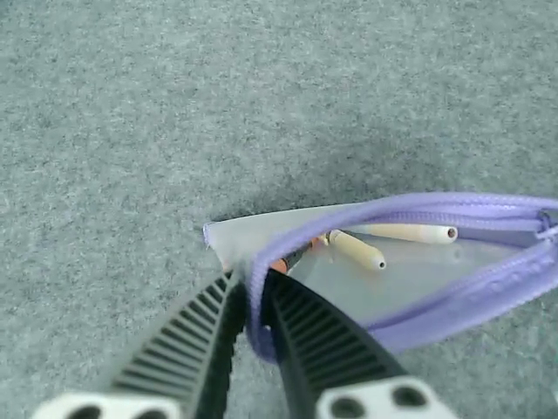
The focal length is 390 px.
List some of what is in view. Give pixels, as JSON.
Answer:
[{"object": "purple pouch", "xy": [418, 279]}]

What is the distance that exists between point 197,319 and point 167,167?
254 millimetres

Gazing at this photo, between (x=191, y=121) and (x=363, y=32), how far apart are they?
0.614 feet

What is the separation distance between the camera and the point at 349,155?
0.346 m

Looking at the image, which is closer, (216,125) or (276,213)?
(276,213)

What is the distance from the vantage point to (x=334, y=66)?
1.214 feet

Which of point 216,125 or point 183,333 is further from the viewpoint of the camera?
point 216,125

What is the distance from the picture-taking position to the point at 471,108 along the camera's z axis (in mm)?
364

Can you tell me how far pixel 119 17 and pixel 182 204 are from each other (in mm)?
197

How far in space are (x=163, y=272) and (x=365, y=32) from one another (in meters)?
0.291

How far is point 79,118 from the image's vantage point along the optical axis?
0.346 m

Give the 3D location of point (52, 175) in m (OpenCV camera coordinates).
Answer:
(-0.188, -0.029, 0.331)

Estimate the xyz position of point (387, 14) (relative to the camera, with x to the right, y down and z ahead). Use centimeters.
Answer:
(10.8, -19.2, 38.9)

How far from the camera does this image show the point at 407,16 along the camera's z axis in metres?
0.389

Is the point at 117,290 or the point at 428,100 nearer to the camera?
the point at 117,290

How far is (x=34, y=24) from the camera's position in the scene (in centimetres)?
37.0

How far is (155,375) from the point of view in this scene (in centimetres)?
8.3

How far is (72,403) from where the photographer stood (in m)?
0.070
